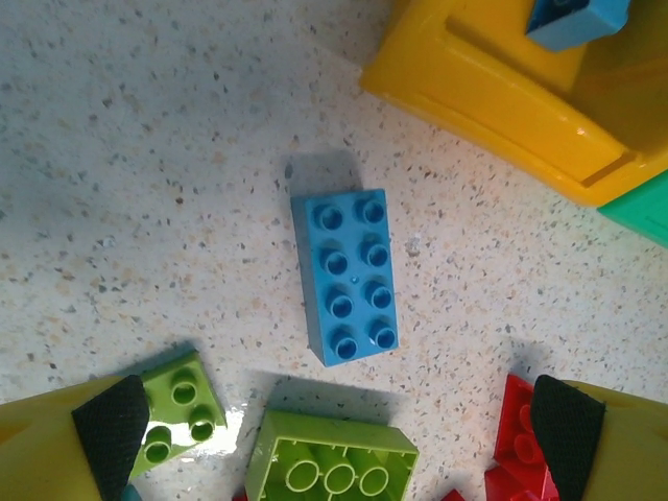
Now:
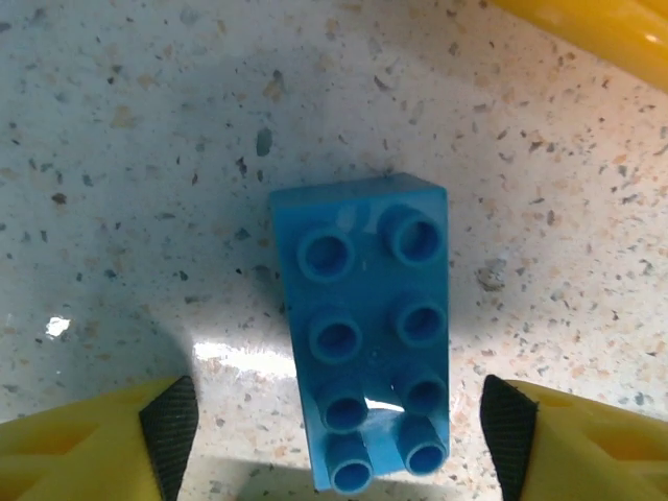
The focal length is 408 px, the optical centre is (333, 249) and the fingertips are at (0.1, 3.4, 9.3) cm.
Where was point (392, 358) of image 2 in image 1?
[365, 278]
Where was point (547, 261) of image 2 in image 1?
[441, 238]
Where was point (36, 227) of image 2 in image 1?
[165, 217]
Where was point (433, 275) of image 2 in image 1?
[382, 230]
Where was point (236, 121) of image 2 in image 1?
[274, 160]
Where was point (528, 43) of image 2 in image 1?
[417, 123]
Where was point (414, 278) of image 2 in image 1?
[374, 232]
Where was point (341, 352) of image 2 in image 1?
[339, 272]
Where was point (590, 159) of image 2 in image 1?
[456, 181]
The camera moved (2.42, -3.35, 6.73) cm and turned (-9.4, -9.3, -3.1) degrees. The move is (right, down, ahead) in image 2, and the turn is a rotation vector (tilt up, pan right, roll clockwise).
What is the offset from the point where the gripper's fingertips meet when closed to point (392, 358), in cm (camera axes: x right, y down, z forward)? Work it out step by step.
Same point in image 1: (365, 278)
Lens distortion: small
With the camera's turn undone = (365, 278) rotated by (9.4, 9.3, 3.1) degrees = (433, 214)
Parallax in y = 214 − 358 = -144 px
Pixels from centre = 214 − 249 = -35 px
Depth = (focal length × move down − pixels from centre × move ahead) / parallax = (408 × (-3.35) − (-35) × 6.73) / (-144) = (-1366.8 − (-235.55)) / (-144) = -1131.25 / (-144) = 7.9 cm
Right of the camera = (x − centre x) × depth / focal length = (392 − 333) × 7.9 / 408 = 1.1 cm
Down from the camera = (y − centre y) × depth / focal length = (358 − 249) × 7.9 / 408 = 2.1 cm
Offset = (right, down, depth) − fingertips = (1.1, 2.1, 7.9) − (0.1, 3.4, 9.3) = (1.0, -1.3, -1.4) cm
Would closing now pinch that exact spot? no
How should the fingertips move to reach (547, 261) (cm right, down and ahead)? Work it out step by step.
Same point in image 1: (441, 238)
Lens distortion: small
With the camera's turn undone = (441, 238) rotated by (9.4, 9.3, 3.1) degrees = (521, 176)
Parallax in y = 176 − 261 = -85 px
Pixels from centre = 176 − 249 = -73 px
Depth = (focal length × move down − pixels from centre × move ahead) / parallax = (408 × (-3.35) − (-73) × 6.73) / (-85) = (-1366.8 − (-491.29)) / (-85) = -875.51 / (-85) = 10.3 cm
Right of the camera = (x − centre x) × depth / focal length = (547 − 333) × 10.3 / 408 = 5.4 cm
Down from the camera = (y − centre y) × depth / focal length = (261 − 249) × 10.3 / 408 = 0.3 cm
Offset = (right, down, depth) − fingertips = (5.4, 0.3, 10.3) − (0.1, 3.4, 9.3) = (5.3, -3.1, 1.0) cm
Would closing now pinch that exact spot? no
